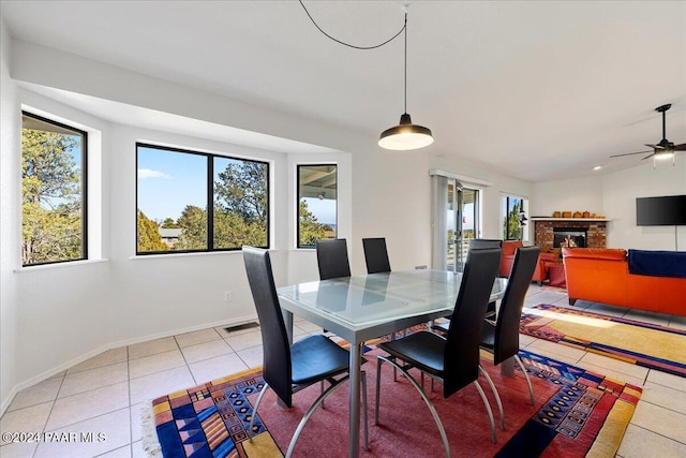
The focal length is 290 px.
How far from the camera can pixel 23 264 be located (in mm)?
2322

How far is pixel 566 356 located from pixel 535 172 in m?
5.88

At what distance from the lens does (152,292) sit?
124 inches

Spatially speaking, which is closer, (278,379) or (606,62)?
(278,379)

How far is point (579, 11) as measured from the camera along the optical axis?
2119 millimetres

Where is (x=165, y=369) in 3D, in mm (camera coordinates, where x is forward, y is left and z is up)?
(2484, 1501, -1188)

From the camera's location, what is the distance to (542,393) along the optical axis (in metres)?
2.14

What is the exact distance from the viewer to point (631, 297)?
3.99 metres

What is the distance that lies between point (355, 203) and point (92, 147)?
2.89 metres

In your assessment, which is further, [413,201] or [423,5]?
[413,201]

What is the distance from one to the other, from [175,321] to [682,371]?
4832 mm

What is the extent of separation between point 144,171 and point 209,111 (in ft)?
3.66

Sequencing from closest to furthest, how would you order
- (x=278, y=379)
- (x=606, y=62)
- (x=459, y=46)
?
(x=278, y=379)
(x=459, y=46)
(x=606, y=62)

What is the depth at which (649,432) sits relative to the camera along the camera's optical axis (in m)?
1.76

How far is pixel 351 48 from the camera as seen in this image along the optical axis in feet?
7.75

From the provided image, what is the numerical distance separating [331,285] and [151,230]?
2.28 m

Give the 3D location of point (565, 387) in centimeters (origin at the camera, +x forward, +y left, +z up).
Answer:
(222, -168, -120)

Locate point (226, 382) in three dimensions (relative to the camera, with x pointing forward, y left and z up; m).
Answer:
(2.27, 0.90, -1.19)

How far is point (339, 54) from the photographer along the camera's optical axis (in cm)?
242

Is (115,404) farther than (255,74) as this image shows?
No

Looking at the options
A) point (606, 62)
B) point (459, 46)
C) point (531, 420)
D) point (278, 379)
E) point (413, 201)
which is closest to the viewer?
point (278, 379)

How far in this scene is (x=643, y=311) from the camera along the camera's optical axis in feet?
14.3

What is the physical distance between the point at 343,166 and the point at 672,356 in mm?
3948
